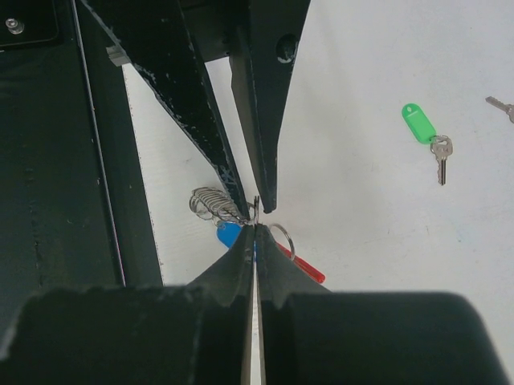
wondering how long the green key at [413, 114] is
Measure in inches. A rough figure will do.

2 inches

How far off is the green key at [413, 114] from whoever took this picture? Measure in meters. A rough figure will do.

0.33 meters

